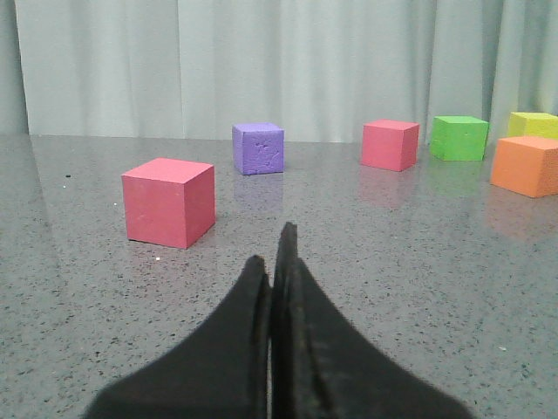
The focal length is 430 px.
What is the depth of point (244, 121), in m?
0.785
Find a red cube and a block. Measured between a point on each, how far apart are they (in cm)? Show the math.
Red cube: at (390, 141), depth ≈ 60.3 cm
Block: at (169, 192), depth ≈ 35.9 cm
Gap in the image plane ≈ 25.8 cm
Depth gap = 60.3 − 35.9 = 24.4 cm
Distance = √(gap in the image plane² + depth gap²) = √(25.8² + 24.4²) = 35.5 cm
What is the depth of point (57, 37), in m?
0.767
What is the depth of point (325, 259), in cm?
35.7
